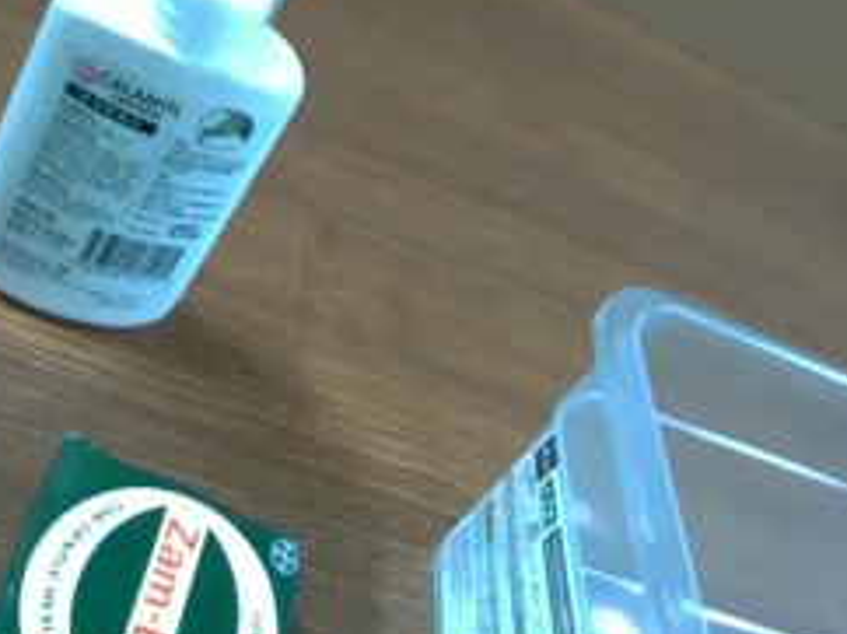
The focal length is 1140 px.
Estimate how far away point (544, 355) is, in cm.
40.3
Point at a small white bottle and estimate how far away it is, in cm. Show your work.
Pixel: (159, 89)
Edges: (48, 18), (279, 133)
Span in the image = sqrt((279 - 48)**2 + (133 - 18)**2) = 258 px
Real span ~ 6.0 cm
Depth = focal length * real span / span in the image = 1140 * 6.0 / 258 = 26.5 cm
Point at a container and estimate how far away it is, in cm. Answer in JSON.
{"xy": [712, 516], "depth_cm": 31.3}
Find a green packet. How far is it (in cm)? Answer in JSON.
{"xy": [145, 604], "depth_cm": 23.3}
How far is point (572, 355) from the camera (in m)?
0.412
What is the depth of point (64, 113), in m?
0.267
